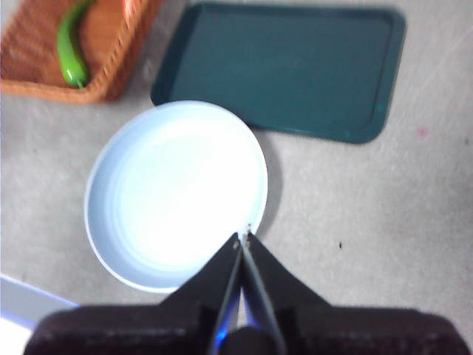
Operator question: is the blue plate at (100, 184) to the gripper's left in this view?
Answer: yes
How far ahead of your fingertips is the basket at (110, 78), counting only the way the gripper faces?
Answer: 280 mm
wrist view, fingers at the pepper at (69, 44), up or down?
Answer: up
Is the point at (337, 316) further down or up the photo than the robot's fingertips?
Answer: down
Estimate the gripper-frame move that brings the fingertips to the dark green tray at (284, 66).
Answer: 47 mm to the right / 51 mm up / 288 mm forward
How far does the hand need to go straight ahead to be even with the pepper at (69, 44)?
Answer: 359 mm
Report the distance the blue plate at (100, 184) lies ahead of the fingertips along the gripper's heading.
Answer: 242 mm
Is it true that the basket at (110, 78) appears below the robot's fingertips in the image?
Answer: no
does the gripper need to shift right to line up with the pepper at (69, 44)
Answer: no
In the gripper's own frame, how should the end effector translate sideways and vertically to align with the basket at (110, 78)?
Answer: 146 mm to the left / 40 mm up
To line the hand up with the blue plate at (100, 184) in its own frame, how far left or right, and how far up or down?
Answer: 159 mm to the left / 72 mm down
